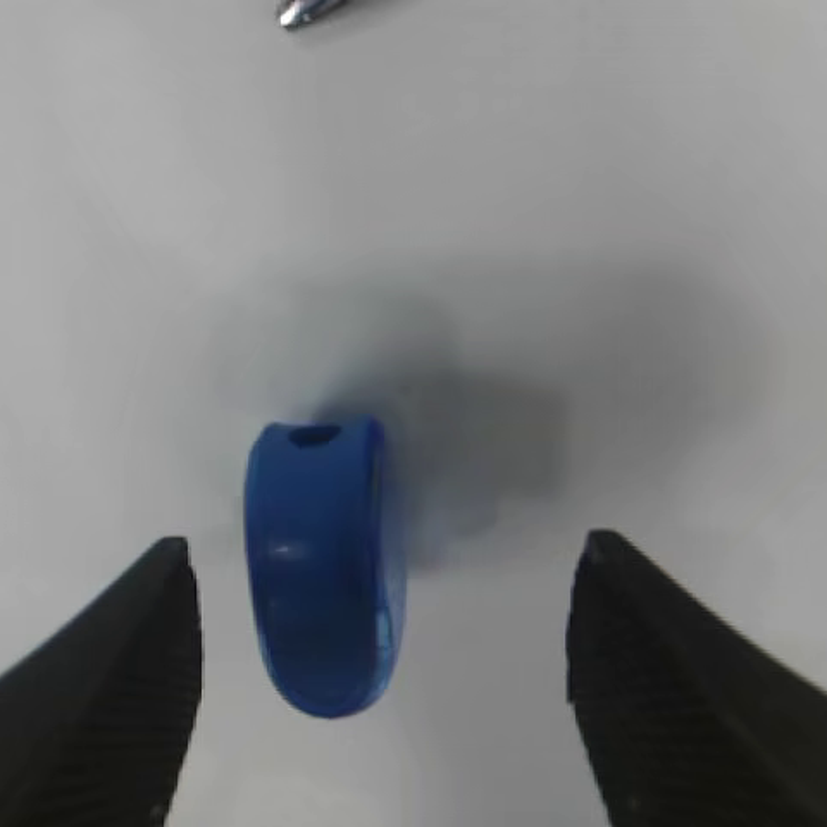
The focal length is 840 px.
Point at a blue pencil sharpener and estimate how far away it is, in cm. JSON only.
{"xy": [321, 562], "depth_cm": 11.6}
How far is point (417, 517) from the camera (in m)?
0.151
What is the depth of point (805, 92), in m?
0.121
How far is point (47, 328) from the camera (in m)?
0.142
